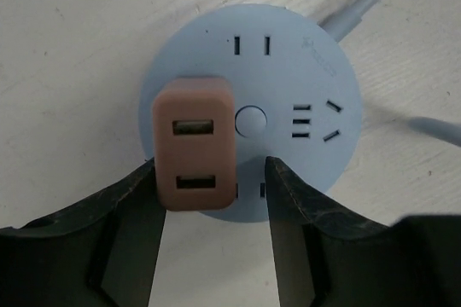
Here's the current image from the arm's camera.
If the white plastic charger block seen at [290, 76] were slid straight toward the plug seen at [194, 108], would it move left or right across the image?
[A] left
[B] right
[A]
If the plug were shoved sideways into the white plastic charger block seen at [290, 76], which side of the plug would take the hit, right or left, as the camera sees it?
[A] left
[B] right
[B]
